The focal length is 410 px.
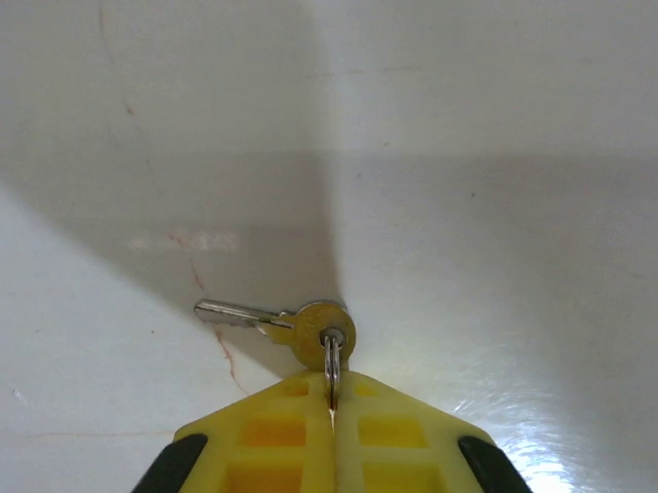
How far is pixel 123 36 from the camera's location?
6.3cm

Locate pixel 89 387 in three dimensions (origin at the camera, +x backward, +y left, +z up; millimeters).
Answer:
(-99, 58, -35)

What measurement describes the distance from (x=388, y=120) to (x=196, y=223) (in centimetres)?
4.0

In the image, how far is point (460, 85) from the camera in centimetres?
6.3

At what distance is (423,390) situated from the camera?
9.1cm

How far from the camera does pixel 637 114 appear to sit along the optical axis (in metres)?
0.06

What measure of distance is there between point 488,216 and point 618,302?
32 millimetres

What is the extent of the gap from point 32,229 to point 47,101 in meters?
0.03

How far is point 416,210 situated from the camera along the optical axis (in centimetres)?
7.2

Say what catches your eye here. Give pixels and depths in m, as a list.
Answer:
- key (278, 323): 0.084 m

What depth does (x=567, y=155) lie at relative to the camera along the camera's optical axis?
0.216 feet

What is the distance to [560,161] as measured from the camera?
0.07 meters

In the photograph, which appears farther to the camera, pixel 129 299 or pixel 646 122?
pixel 129 299

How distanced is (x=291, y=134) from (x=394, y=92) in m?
0.02

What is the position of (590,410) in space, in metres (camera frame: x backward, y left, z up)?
(-0.090, -0.059, -0.037)

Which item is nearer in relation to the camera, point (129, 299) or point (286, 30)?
point (286, 30)

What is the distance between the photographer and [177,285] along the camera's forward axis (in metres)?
0.08
